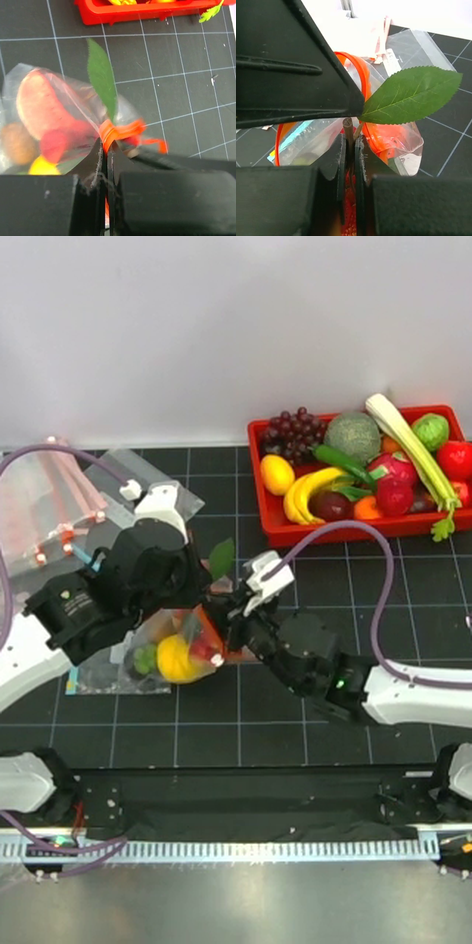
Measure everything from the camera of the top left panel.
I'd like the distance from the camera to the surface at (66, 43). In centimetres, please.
39.0 cm, roughly.
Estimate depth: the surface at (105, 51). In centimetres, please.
It's roughly 42.6 cm from the lens.
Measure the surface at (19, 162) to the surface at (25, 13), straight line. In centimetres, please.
approx 28.0 cm
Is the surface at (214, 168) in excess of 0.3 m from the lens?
No
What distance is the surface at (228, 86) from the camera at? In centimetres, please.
It's about 59.4 cm away.
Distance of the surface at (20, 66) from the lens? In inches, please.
Looks like 13.8 in.
